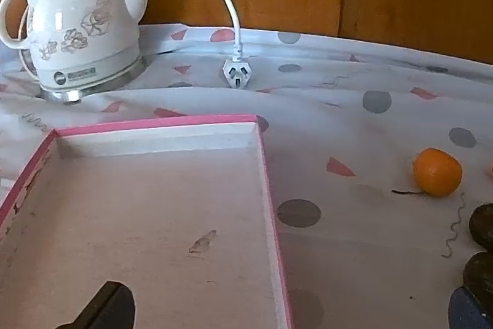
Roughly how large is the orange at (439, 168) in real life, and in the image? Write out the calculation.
Actual span ≈ 3.6 cm
Edge pixels: (420, 188), (452, 156)
Apparent span = √((452 - 420)² + (188 - 156)²) = 45 px
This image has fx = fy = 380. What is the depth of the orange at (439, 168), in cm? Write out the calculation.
Depth = focal length · actual span / apparent span = 380 · 3.6 / 45 = 30.4 cm
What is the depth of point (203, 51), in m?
0.497
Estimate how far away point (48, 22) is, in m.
0.345
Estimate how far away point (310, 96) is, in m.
0.387
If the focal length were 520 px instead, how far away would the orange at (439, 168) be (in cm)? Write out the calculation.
Depth = focal length · actual span / apparent span = 520 · 3.6 / 45 = 41.6 cm
